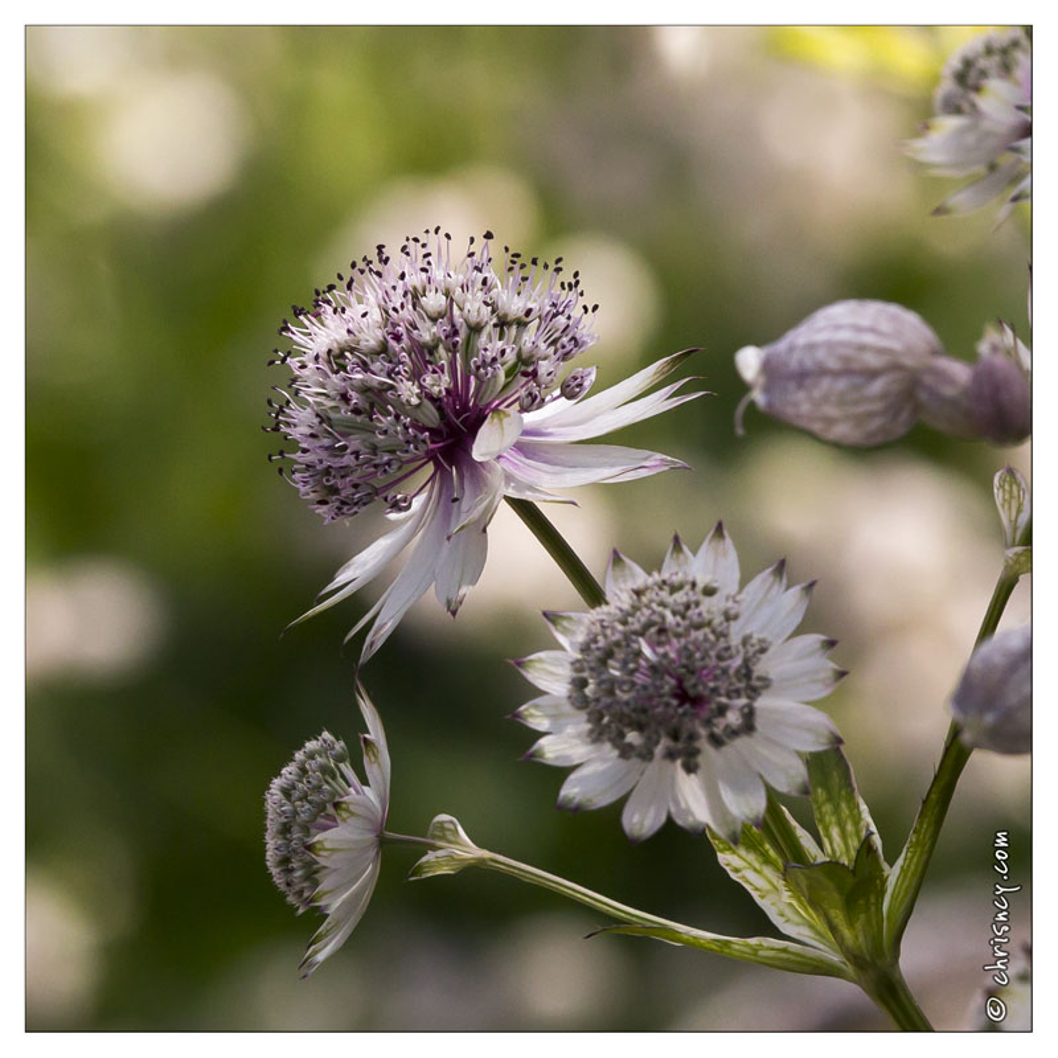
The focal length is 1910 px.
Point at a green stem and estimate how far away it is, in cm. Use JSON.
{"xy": [644, 919], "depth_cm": 14.3}
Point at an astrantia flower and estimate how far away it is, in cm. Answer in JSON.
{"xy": [448, 410], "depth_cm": 14.7}
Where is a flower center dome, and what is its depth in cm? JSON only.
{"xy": [667, 671], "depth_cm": 13.3}
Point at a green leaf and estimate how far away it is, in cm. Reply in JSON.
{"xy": [746, 950], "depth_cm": 13.9}
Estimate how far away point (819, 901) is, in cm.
13.6
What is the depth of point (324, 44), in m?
0.182
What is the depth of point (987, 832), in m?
0.168
